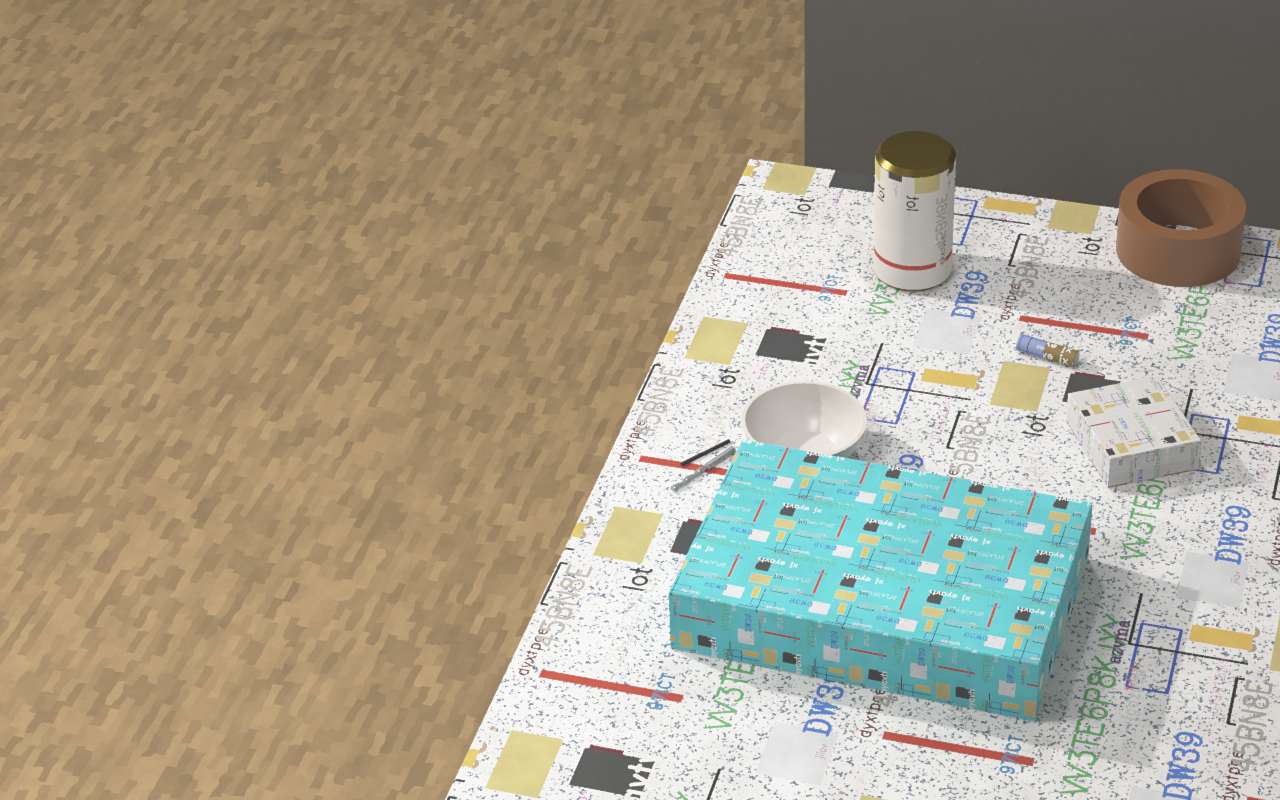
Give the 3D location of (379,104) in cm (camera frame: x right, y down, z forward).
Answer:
(-38.9, -44.2, 450.7)

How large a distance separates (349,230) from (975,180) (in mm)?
1513

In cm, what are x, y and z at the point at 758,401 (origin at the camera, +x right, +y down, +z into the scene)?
(9.3, 0.1, 235.8)

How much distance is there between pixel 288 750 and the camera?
3.43 meters

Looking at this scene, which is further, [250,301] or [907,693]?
[250,301]

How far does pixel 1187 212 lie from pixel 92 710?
5.013 ft

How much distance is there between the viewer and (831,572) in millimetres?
2162

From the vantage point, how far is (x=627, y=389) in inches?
155.10

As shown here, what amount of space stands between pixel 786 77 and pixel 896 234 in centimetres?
207.3

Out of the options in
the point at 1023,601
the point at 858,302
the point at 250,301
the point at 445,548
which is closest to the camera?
the point at 1023,601

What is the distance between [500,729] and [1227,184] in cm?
83.7

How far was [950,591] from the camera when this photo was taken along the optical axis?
214.2 cm

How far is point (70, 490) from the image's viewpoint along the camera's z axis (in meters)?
3.81

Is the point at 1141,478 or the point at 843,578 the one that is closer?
the point at 843,578

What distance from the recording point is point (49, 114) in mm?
4516

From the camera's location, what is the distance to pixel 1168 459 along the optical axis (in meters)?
2.31

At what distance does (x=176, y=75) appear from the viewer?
15.063 ft

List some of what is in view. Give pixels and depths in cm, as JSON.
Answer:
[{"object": "bowl", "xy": [806, 418], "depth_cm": 237.4}]
